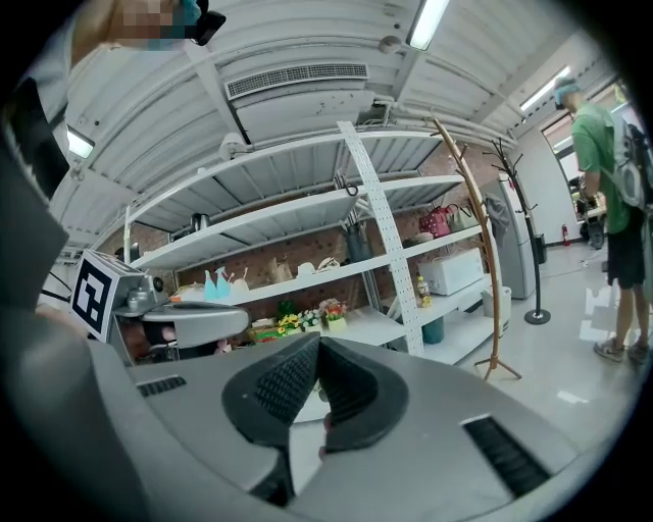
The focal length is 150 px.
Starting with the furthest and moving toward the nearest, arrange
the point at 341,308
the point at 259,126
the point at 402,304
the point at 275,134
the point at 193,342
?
the point at 275,134 > the point at 259,126 > the point at 341,308 > the point at 402,304 > the point at 193,342

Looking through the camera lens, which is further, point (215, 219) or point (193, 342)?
point (215, 219)

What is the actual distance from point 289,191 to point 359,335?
4.507 ft

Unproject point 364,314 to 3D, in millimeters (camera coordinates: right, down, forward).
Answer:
(325, 434, 1188)

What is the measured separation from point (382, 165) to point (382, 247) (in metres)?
0.81

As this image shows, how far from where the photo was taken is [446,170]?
1.64 meters

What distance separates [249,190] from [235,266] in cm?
74.0

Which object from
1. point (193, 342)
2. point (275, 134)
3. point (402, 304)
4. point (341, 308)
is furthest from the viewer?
point (275, 134)

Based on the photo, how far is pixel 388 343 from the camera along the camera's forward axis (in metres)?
1.35

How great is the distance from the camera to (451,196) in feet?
5.21

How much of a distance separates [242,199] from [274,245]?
0.54 meters

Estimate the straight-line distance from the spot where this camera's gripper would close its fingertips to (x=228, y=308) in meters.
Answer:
0.10

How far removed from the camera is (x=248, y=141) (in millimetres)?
1392

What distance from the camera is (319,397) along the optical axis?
2.840ft

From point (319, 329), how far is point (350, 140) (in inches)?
50.91

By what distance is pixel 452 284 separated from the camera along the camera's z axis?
90.6 centimetres

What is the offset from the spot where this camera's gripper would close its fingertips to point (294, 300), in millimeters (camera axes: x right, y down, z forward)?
(-280, 320, 1312)

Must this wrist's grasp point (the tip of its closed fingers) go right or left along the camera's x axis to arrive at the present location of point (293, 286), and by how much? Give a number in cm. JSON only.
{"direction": "left", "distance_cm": 15.4}

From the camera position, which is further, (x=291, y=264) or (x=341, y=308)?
(x=291, y=264)

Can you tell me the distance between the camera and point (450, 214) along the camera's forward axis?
40.40 inches

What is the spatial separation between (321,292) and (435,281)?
0.97 meters

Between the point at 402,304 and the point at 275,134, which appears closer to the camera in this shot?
the point at 402,304

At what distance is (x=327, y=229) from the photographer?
4.810ft

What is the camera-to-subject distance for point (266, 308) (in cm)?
140.0

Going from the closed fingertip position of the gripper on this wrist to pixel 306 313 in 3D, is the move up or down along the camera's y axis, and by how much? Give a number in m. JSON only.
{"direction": "down", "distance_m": 0.314}

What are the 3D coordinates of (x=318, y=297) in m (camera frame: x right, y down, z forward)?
(-0.055, 0.344, 1.435)

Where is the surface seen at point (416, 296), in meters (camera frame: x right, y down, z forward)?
(0.761, 0.291, 1.146)
